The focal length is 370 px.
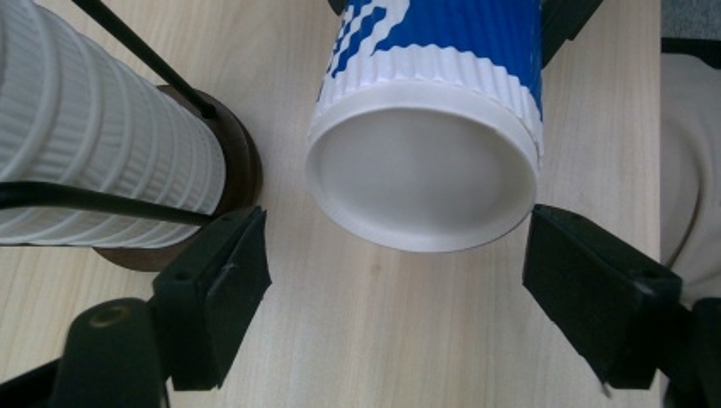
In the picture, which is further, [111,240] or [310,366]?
[310,366]

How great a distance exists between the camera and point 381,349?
7.67 inches

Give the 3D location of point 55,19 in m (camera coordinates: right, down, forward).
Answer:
(-0.090, -0.054, 0.108)

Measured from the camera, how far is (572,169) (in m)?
0.20

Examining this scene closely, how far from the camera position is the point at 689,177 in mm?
282

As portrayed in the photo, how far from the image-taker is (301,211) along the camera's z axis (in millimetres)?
209

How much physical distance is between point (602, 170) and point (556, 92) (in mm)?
51

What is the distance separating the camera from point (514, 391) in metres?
0.19

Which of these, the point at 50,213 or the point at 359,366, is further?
the point at 359,366

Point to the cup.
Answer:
(425, 128)

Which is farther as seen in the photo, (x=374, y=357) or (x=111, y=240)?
(x=374, y=357)

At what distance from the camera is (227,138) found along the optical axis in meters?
0.21

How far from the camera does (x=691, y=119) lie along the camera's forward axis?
0.927ft

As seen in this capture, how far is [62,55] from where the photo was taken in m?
0.10

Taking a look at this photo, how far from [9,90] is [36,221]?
0.04 metres

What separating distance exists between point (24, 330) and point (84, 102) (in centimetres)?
17.8

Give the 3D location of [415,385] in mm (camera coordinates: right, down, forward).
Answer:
(28, 94, 191)

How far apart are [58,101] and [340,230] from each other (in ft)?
0.44
